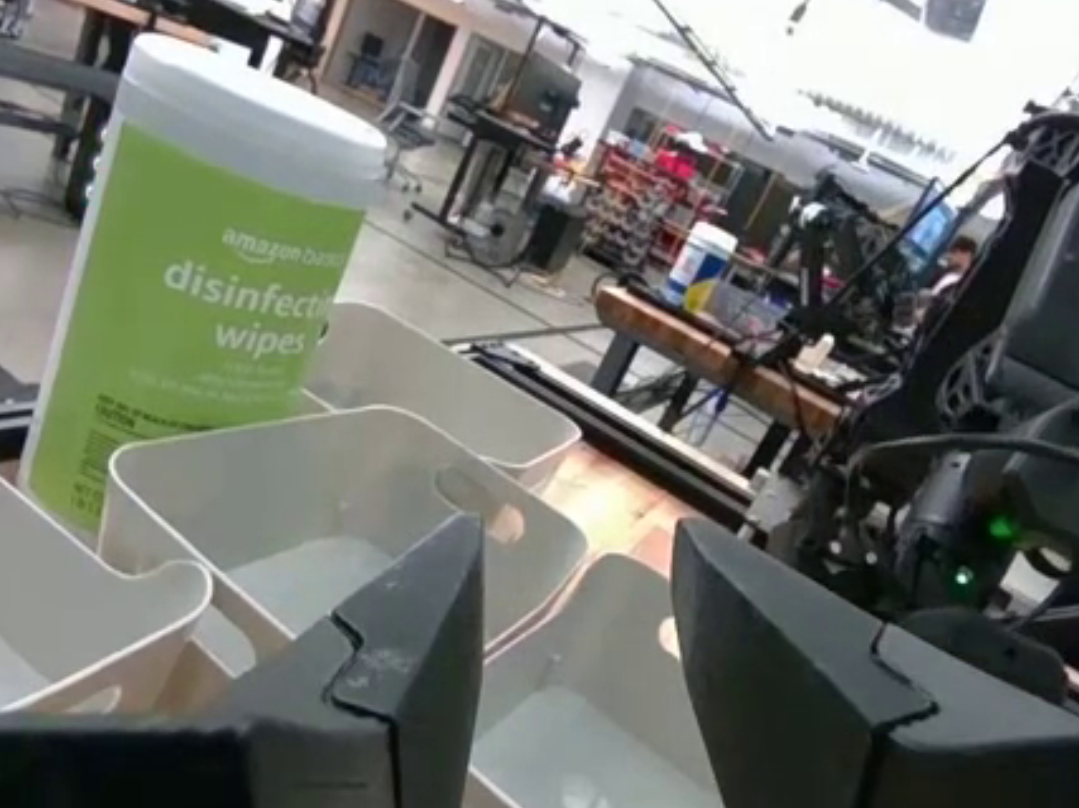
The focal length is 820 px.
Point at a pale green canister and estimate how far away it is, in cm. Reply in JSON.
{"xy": [203, 243], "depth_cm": 30.5}
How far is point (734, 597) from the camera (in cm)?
8.5
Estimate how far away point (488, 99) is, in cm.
499.6
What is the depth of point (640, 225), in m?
4.965
